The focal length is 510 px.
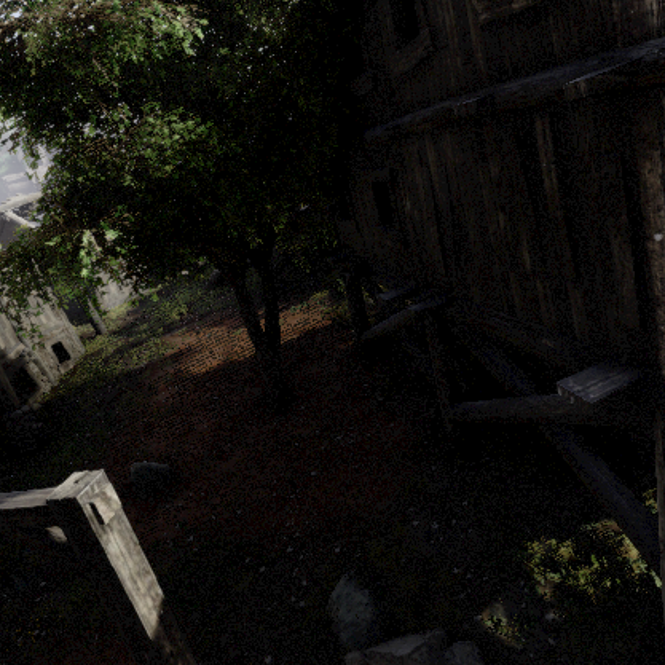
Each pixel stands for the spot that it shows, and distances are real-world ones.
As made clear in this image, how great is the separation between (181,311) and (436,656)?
1859cm

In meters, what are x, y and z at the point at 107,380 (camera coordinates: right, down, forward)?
(-8.03, 1.66, 17.81)

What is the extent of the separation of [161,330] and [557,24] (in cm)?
1920

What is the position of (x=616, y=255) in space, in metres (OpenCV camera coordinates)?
(2.55, -0.71, 4.72)

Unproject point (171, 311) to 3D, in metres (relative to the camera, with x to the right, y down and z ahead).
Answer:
(-7.06, -0.94, 21.78)

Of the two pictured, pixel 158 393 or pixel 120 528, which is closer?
pixel 120 528

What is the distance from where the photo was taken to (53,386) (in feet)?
61.2

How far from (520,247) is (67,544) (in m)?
5.42

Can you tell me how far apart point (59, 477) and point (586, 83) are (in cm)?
1404

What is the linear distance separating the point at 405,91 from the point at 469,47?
1838 mm

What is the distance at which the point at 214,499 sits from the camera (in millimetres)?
10778

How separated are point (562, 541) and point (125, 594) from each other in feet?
20.7

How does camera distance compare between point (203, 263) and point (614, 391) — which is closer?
point (614, 391)

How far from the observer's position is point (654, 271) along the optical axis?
14.5 feet

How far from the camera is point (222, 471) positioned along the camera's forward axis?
11.5 meters

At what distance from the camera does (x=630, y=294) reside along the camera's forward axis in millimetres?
4734

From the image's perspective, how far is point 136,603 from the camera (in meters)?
3.77

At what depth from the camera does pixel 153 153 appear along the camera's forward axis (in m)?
6.53

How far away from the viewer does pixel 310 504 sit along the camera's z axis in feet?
32.2

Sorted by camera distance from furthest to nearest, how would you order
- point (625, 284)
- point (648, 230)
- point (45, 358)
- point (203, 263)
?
point (203, 263), point (45, 358), point (625, 284), point (648, 230)

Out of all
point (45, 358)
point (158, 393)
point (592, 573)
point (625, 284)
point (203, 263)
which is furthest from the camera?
point (203, 263)

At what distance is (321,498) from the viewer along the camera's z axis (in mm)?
9931

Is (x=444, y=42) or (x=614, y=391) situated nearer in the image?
(x=614, y=391)
